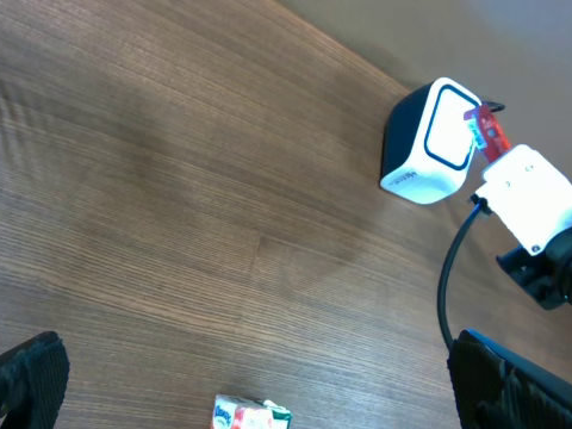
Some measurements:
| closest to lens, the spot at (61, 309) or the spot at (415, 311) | the spot at (61, 309) |
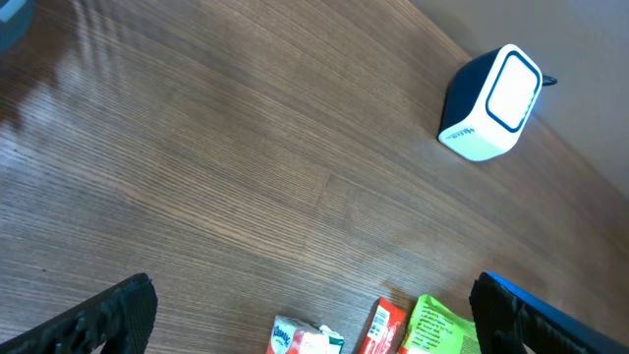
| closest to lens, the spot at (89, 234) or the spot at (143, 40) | the spot at (89, 234) |
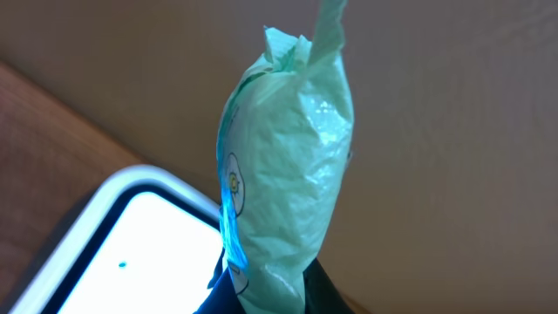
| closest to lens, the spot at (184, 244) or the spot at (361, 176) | the spot at (184, 244) |
